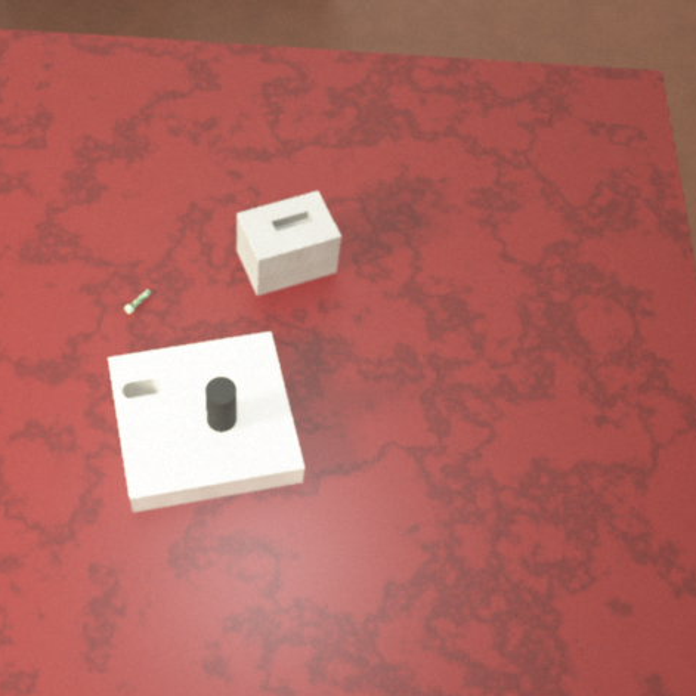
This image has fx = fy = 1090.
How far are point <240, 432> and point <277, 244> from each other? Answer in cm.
19cm
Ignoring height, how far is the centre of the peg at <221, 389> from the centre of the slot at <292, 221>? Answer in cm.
21cm
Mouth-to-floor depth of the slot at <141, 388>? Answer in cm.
3cm
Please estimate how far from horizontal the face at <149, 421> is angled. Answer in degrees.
0 deg
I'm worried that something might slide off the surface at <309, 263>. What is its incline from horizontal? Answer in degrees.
90 deg
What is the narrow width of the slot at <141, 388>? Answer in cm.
2cm
